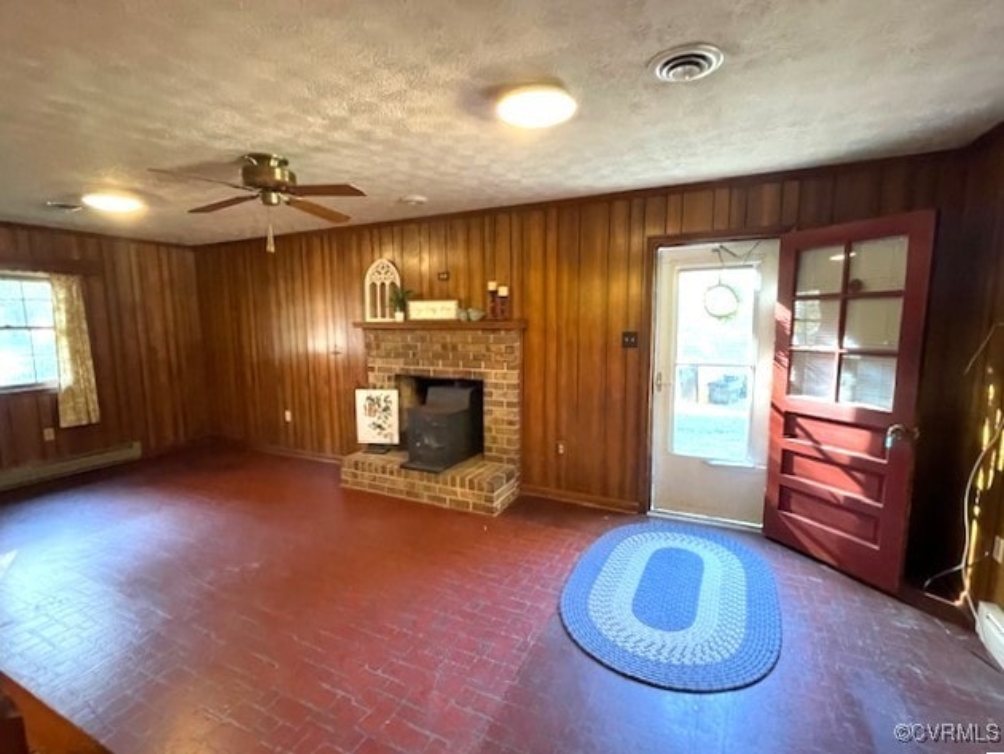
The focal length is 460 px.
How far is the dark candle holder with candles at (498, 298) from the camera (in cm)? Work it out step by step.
Edges: (497, 281), (497, 319)
Real span ≈ 32.2 cm
Span in pixels = 319 - 281 = 38 px
Depth = focal length * real span / span in pixels = 460 * 32.2 / 38 = 389.8 cm
